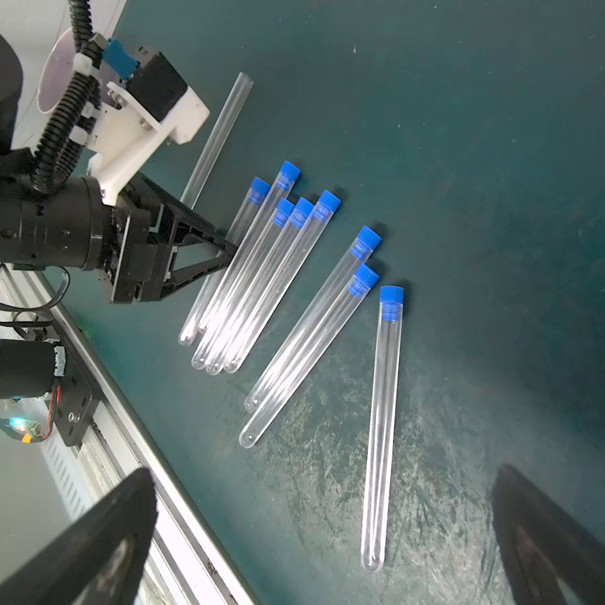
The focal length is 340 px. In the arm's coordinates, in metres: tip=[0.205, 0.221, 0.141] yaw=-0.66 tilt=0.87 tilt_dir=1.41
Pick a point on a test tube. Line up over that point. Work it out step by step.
Test tube: pixel (393, 295)
Going straight down, the gripper lands at: (426, 440)
Error right in the image ~ -0.011 m
Error up in the image ~ 0.083 m
Image right, in the arm's axes = (cos(yaw), sin(yaw)) = (cos(-0.66), sin(-0.66)) = (0.790, -0.613)
Image up, in the arm's axes = (-sin(yaw), cos(yaw)) = (0.613, 0.790)
Move = error right * image right + error up * image up = -0.011 * (0.790, -0.613) + 0.083 * (0.613, 0.790) = (0.042, 0.072) m
Goal = tip + move = (0.205, 0.221) + (0.042, 0.072) = (0.247, 0.293) m
Distance to move = sqrt(0.042**2 + 0.072**2) = 0.083 m
Lined up to begin with (within 0.02 m)? 0.083 >= 0.02, so no
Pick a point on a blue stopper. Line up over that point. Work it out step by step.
Blue stopper: pixel (302, 210)
Going straight down, the gripper lands at: (426, 440)
Error right in the image ~ -0.083 m
Error up in the image ~ 0.157 m
Image right, in the arm's axes = (cos(yaw), sin(yaw)) = (cos(-0.66), sin(-0.66)) = (0.790, -0.613)
Image up, in the arm's axes = (-sin(yaw), cos(yaw)) = (0.613, 0.790)
Move = error right * image right + error up * image up = -0.083 * (0.790, -0.613) + 0.157 * (0.613, 0.790) = (0.031, 0.175) m
Goal = tip + move = (0.205, 0.221) + (0.031, 0.175) = (0.236, 0.396) m
Distance to move = sqrt(0.031**2 + 0.175**2) = 0.178 m
Lined up to begin with (within 0.02 m)? 0.178 >= 0.02, so no
